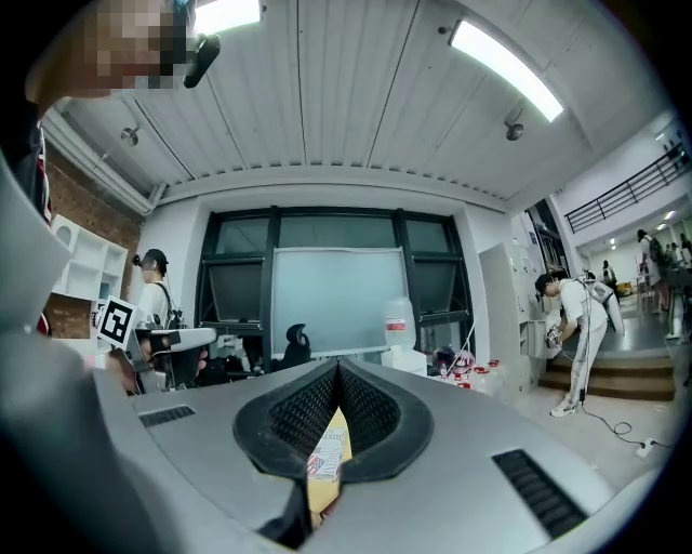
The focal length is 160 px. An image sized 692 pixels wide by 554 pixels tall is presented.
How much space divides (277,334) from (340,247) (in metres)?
1.26

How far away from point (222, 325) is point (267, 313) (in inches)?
22.89

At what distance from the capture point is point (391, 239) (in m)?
2.18

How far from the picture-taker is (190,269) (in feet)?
4.91

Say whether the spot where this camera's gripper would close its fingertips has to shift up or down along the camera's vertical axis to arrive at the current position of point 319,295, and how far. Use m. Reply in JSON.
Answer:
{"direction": "down", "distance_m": 0.136}

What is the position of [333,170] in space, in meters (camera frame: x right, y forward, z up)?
(-0.114, 1.698, 1.261)

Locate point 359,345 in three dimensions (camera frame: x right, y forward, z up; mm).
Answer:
(182, 1770, -750)

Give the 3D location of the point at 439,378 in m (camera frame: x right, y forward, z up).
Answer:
(1.087, 1.538, -1.119)

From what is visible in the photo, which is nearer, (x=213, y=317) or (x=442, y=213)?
(x=213, y=317)

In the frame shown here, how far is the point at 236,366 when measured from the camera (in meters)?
1.56

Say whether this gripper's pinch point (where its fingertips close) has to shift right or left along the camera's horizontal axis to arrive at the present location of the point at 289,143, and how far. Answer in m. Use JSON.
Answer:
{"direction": "left", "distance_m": 0.545}

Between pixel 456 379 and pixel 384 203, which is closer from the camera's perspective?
pixel 456 379

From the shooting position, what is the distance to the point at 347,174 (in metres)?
1.72

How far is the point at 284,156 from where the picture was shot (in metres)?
1.50

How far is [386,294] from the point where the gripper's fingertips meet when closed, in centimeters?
189.8

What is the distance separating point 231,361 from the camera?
1.53 metres

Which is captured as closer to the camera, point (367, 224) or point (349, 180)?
point (349, 180)

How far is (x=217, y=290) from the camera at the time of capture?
5.831 feet

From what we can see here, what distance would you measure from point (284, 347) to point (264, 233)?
1462 millimetres

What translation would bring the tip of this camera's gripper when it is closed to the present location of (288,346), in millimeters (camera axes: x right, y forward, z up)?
(-516, 1345, -588)

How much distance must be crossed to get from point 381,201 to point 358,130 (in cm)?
90.2

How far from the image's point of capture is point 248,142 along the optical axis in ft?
4.08

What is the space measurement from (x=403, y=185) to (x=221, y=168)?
2239 millimetres

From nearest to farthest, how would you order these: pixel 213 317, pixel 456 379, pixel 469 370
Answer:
1. pixel 456 379
2. pixel 469 370
3. pixel 213 317

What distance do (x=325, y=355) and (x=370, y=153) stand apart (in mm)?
2276

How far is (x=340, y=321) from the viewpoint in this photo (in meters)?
1.80

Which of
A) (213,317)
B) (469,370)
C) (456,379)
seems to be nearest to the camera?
(456,379)
